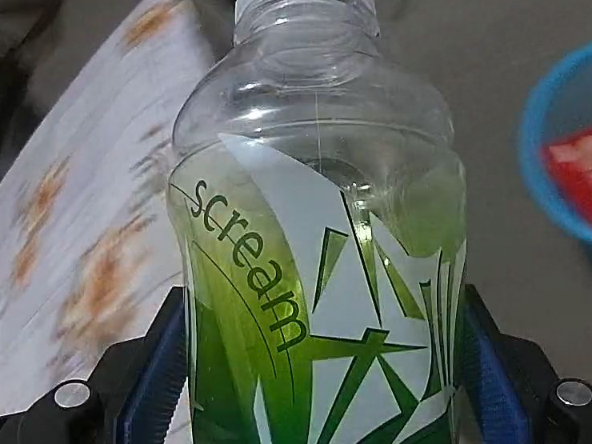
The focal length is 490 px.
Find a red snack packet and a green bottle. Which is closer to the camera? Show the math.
Red snack packet: pixel (574, 161), depth ≈ 49.5 cm
Green bottle: pixel (316, 190), depth ≈ 9.3 cm
Depths: 9.3 < 49.5
Closer to the camera: green bottle
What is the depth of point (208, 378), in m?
0.092
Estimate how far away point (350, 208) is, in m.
0.092
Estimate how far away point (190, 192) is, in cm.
10.2
